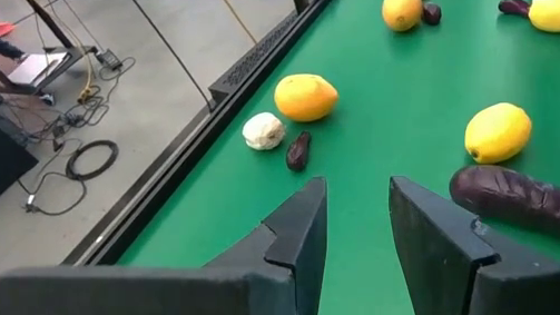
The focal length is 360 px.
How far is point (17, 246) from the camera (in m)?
1.61
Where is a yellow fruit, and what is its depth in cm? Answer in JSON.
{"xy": [498, 128], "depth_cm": 32.6}
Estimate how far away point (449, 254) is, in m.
0.07
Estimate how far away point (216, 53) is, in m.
2.47
